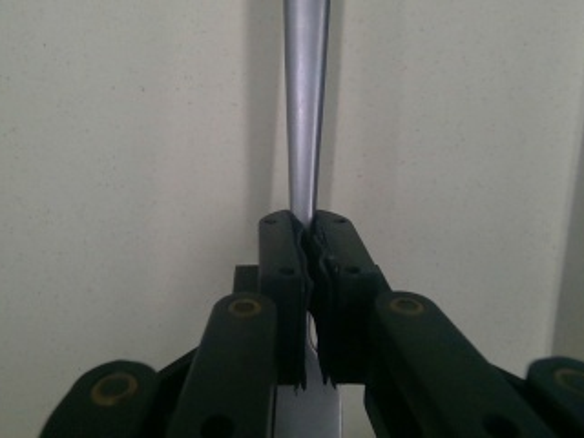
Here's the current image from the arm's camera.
i need the depth for pixel (x=312, y=407)
Answer:
92mm
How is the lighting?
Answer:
Dim, with soft shadows
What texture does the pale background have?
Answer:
It is mostly plain with small, faint specks.
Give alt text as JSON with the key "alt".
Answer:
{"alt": "Dark gripper fingers closed around a slim silver metal piece against a pale surface"}
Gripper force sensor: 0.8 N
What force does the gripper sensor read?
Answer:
The gripper force sensor reads 0.8 N.
